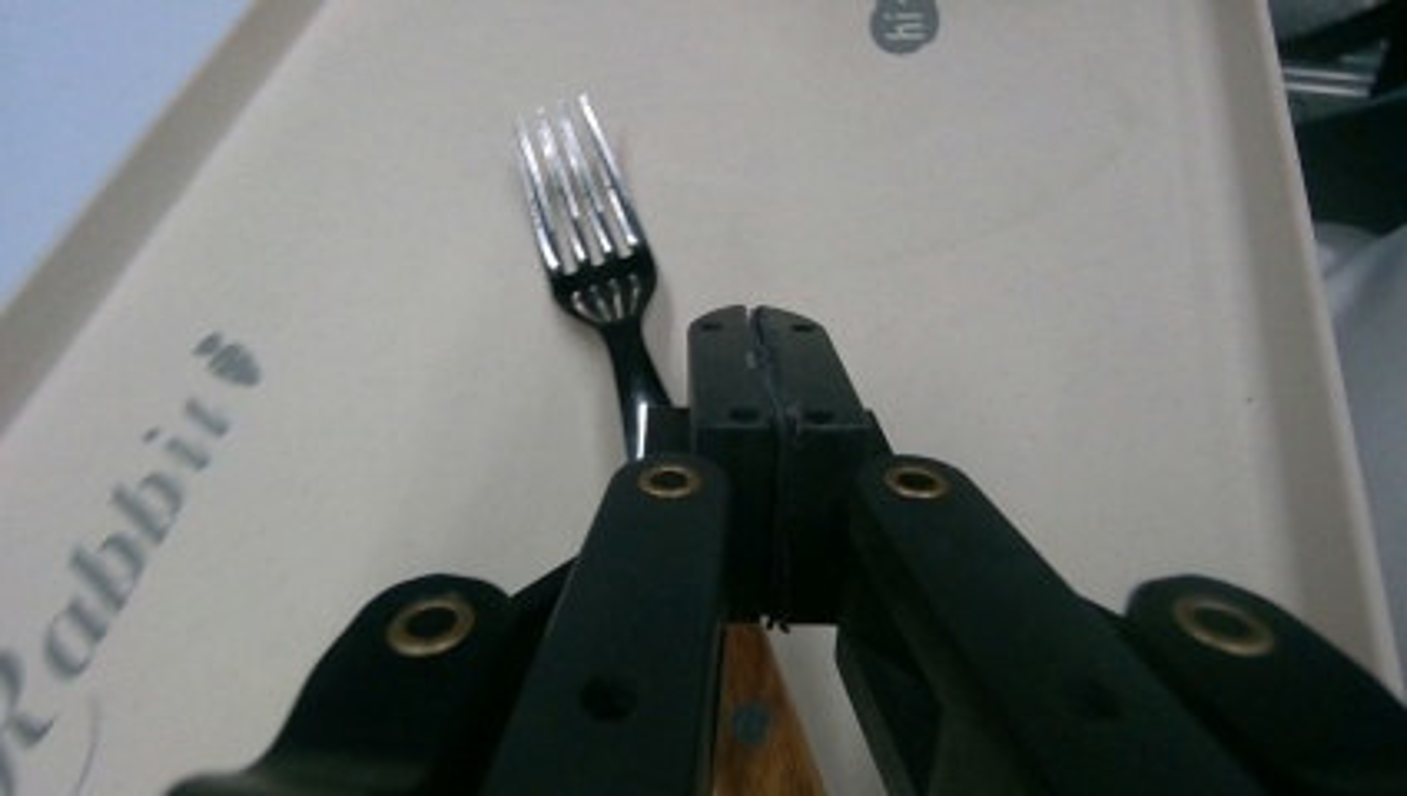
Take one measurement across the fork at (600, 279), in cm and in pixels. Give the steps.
True span ≈ 2.4 cm
Edge pixels: (554, 297), (653, 259)
Apparent span = sqrt((653 - 554)^2 + (297 - 259)^2) = 106 px
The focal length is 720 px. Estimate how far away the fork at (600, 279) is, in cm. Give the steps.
Distance = focal length * true span / apparent span = 720 * 2.4 / 106 = 16.3 cm
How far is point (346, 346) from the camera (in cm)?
15.7
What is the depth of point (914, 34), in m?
0.193
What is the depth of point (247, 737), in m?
0.120
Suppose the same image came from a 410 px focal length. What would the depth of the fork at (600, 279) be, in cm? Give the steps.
Distance = focal length * true span / apparent span = 410 * 2.4 / 106 = 9.3 cm
